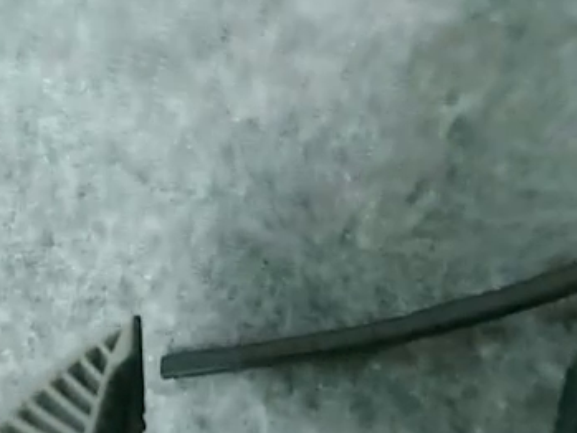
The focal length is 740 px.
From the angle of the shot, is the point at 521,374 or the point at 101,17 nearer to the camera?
the point at 521,374

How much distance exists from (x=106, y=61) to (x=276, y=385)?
3.38 inches

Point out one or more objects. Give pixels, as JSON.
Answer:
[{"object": "black cord", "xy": [361, 337]}]

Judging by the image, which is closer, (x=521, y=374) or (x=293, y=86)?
(x=521, y=374)

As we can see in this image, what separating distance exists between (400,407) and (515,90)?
0.067m

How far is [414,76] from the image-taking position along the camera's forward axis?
16.0cm

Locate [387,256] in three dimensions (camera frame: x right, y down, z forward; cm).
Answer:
(2.0, 0.8, 15.4)

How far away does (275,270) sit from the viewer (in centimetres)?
15.9

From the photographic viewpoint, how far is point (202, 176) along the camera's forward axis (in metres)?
0.166

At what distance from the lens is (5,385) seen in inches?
6.60

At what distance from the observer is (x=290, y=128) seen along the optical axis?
16.4cm

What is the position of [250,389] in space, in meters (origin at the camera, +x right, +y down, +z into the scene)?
(-0.008, 0.036, 0.155)

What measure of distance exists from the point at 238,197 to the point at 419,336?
1.89 inches

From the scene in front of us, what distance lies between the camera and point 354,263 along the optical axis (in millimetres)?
156

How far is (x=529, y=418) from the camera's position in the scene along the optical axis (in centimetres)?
14.3

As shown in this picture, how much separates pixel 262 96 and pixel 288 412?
6.8 centimetres

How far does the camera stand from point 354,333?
15.0 cm
